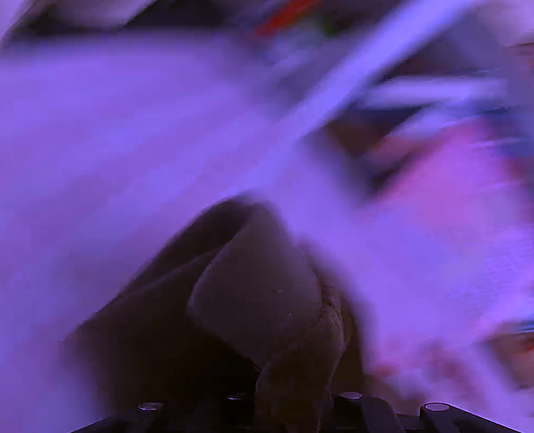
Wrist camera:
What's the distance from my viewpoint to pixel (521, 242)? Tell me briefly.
Estimated at 554 millimeters.
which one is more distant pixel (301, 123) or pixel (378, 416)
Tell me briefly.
Pixel (301, 123).
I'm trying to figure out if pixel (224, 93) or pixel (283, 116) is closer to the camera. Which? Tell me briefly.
Pretty sure it's pixel (224, 93).
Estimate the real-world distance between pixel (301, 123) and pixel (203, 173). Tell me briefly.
It comes to 271 millimeters.
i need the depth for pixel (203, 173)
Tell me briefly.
331 millimeters or so.
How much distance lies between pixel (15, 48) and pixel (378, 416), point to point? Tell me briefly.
380 millimeters or so.
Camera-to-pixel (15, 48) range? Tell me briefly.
About 283 millimeters.
